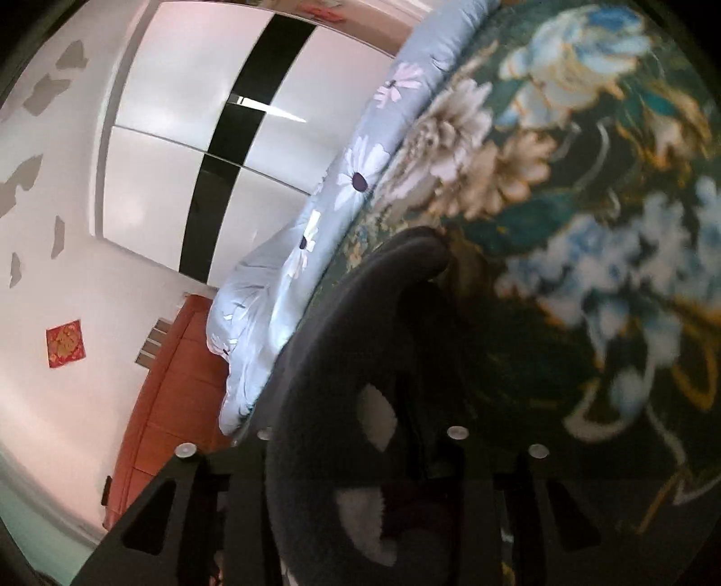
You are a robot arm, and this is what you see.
Camera-to-point (578, 258) range? Answer: 92 mm.
What's the length of the vector from the orange-brown headboard at (167, 406) to point (578, 258)? Answer: 1652 mm.
Find the distance between the orange-brown headboard at (167, 406) and the camera. Answer: 1161 mm.
By how much does the camera's distance to point (368, 83) exceed its distance to point (556, 372)? Answer: 1070 mm.
I'd like the distance from the camera to point (170, 487). Answer: 51 mm.
From where this photo was taken, how far away is point (508, 203)? Answer: 146 mm.
Point (253, 199) — depth? Answer: 1583 mm.
Give me the range from the camera to point (155, 215). Answer: 1549 mm.
